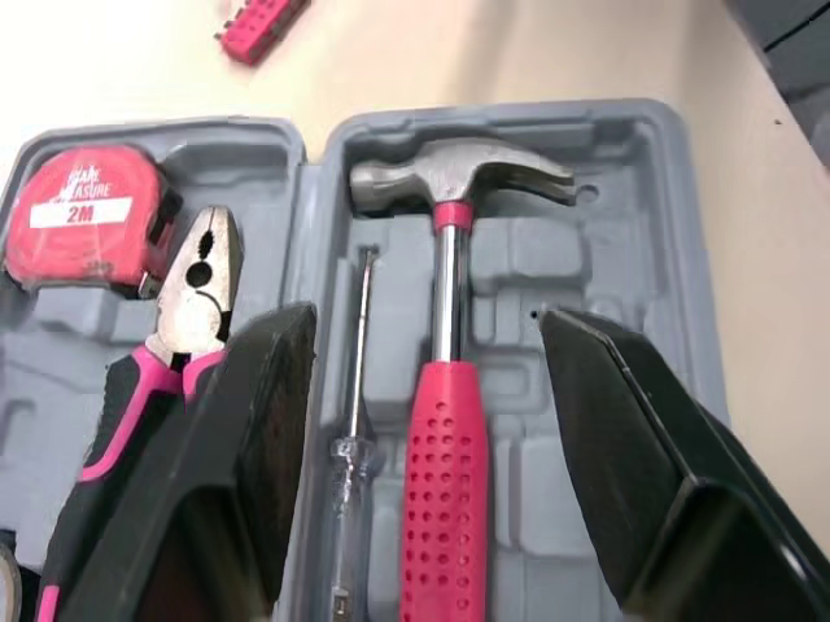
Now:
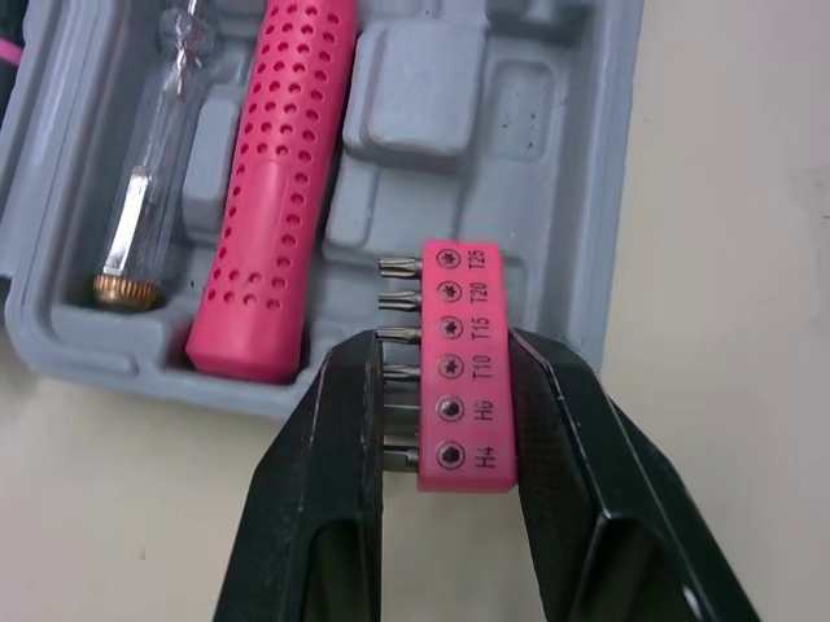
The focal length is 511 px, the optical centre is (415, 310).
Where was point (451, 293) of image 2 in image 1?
out of view
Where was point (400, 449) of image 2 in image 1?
out of view
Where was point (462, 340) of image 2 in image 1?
out of view
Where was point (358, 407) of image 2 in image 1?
on the gripper
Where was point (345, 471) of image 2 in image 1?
out of view
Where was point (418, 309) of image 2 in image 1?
out of view
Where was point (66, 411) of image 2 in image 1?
out of view
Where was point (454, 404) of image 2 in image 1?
out of view
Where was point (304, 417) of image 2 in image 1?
on the gripper
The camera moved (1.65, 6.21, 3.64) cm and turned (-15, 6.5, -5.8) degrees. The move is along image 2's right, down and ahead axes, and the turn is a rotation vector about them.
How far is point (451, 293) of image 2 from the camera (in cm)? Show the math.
In image 1: out of view, so can't triangulate
Depth by eye ≈ 9.7 cm
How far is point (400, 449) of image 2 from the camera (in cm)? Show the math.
In image 1: out of view, so can't triangulate
Depth by eye ≈ 8.8 cm
